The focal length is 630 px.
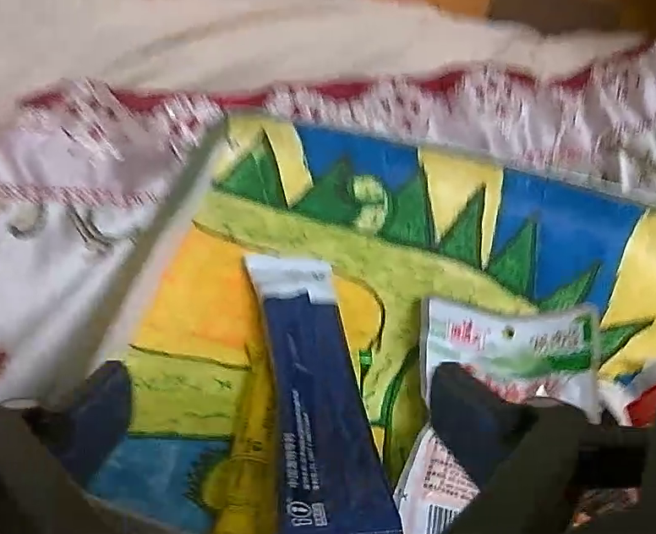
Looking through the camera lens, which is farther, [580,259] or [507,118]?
[507,118]

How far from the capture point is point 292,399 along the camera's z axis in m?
0.249

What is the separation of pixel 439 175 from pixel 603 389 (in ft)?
0.519

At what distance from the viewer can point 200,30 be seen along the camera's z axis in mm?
396

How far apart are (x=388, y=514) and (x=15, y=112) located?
295 mm

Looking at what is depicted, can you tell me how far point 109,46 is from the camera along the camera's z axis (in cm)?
37.1

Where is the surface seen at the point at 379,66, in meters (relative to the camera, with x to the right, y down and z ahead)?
(0.037, -0.138, 0.419)

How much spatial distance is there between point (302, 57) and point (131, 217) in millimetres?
165

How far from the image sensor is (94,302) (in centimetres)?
28.2

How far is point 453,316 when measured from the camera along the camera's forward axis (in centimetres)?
31.6

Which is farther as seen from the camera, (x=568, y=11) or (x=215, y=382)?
(x=568, y=11)

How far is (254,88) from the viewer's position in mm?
394

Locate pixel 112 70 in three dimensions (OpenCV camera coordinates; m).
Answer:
(-0.135, -0.123, 0.366)

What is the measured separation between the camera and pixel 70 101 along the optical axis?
333 millimetres

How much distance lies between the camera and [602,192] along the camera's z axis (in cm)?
36.3

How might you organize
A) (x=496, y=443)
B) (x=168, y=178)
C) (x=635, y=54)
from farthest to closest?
(x=635, y=54) → (x=168, y=178) → (x=496, y=443)

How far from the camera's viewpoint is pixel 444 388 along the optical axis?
14.0 centimetres

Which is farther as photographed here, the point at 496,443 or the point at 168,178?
the point at 168,178

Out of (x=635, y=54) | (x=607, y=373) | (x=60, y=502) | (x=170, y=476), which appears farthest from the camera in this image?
(x=635, y=54)

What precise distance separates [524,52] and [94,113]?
13.02 inches

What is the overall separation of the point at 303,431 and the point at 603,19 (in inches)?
19.70

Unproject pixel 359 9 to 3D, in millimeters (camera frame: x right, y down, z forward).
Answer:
(26, -191, 441)
